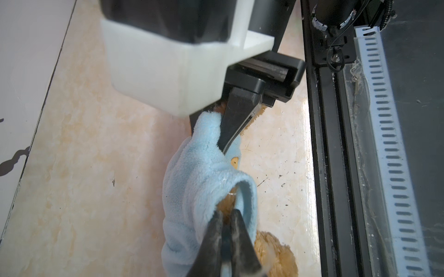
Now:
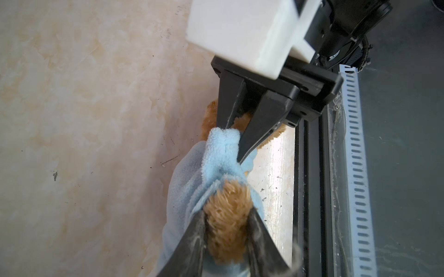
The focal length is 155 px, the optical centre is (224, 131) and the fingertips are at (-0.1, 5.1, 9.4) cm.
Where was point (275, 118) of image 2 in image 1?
[246, 113]
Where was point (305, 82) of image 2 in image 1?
[270, 70]
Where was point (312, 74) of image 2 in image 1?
[275, 62]
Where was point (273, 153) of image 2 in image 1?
[288, 139]
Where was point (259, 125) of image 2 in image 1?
[231, 122]
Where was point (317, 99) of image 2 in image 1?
[286, 84]
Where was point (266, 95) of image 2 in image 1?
[233, 93]
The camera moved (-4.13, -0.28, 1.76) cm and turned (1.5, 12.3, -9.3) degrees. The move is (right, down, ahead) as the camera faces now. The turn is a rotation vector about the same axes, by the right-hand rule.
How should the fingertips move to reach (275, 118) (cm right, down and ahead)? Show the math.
In image 1: (246, 113)
Lens distortion: small
With the camera's turn undone = (246, 113) rotated by (-1.5, -12.3, 9.3) degrees = (215, 118)
Disparity in x = 215 − 275 = -60 px
Pixels from centre = 215 − 224 = -9 px
Depth = (focal length × move right − pixels from centre × move ahead) / disparity = (155 × (-4.13) − (-9) × 1.76) / (-60) = (-640.15 − (-15.84)) / (-60) = -624.31 / (-60) = 10.4 cm
Right of the camera = (x − centre x) × depth / focal length = (275 − 224) × 10.4 / 155 = 3.4 cm
Down from the camera = (y − centre y) × depth / focal length = (118 − 131) × 10.4 / 155 = -0.9 cm
Offset = (right, down, depth) − fingertips = (3.4, -0.9, 10.4) − (-0.1, 5.1, 9.4) = (3.5, -6.0, 1.0) cm
Would closing now pinch that exact spot? no
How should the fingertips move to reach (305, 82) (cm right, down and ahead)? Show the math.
In image 1: (270, 70)
Lens distortion: small
With the camera's turn undone = (270, 70) rotated by (-1.5, -12.3, 9.3) degrees = (244, 82)
Disparity in x = 244 − 305 = -61 px
Pixels from centre = 244 − 224 = 20 px
Depth = (focal length × move right − pixels from centre × move ahead) / disparity = (155 × (-4.13) − 20 × 1.76) / (-61) = (-640.15 − 35.2) / (-61) = -675.35 / (-61) = 11.1 cm
Right of the camera ≈ 5.8 cm
Down from the camera ≈ -3.3 cm
Offset = (right, down, depth) − fingertips = (5.8, -3.3, 11.1) − (-0.1, 5.1, 9.4) = (5.9, -8.4, 1.7) cm
Would closing now pinch that exact spot? no
